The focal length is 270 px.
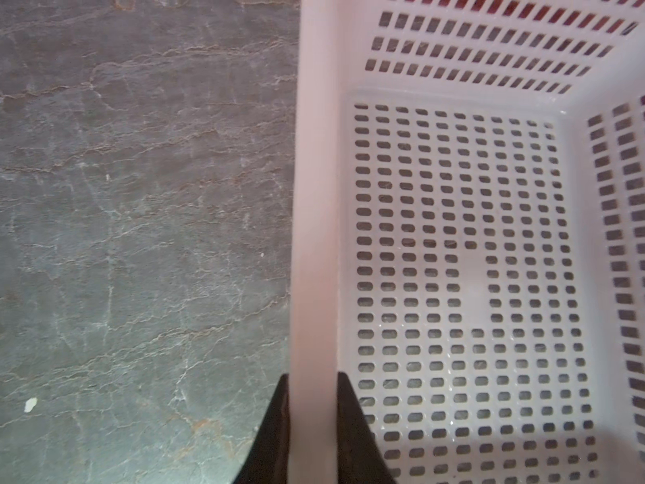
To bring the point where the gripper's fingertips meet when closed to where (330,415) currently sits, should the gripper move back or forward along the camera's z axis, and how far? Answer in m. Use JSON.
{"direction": "back", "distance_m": 0.024}

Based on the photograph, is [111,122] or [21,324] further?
[111,122]

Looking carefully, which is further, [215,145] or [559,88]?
[559,88]

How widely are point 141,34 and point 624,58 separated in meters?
0.33

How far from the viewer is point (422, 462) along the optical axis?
16.9 cm

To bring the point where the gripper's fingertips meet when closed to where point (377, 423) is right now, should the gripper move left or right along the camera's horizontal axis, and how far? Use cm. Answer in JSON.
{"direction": "right", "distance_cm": 3.9}

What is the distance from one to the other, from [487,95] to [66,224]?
301 mm

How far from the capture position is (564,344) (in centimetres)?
19.4

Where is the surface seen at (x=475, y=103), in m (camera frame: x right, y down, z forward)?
(0.115, -0.098, 0.208)

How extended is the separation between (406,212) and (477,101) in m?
0.10

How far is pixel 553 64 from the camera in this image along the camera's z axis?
7.47 inches

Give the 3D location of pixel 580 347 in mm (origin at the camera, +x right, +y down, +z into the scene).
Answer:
(177, 68, 198)

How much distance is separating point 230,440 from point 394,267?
0.464 ft

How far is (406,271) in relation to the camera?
185mm

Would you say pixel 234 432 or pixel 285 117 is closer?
pixel 234 432

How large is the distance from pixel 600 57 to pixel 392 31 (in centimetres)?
14.4

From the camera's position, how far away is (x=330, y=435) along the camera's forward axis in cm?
6.8

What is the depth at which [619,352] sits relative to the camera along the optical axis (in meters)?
0.19

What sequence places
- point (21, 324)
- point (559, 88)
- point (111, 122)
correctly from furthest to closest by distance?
point (559, 88) > point (111, 122) > point (21, 324)

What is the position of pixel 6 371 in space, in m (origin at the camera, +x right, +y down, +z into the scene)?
(-0.179, 0.068, 0.145)

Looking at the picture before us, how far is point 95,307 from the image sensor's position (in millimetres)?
158

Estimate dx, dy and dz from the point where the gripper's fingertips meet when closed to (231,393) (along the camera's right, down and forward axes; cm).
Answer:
(-5.0, 3.9, 7.1)

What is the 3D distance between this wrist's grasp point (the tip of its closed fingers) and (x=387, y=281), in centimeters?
9.9

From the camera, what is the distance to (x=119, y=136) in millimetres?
173

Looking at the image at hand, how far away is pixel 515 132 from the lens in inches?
8.37

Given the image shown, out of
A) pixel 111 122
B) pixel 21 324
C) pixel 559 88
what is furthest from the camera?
pixel 559 88

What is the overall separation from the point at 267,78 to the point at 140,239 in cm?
13.9
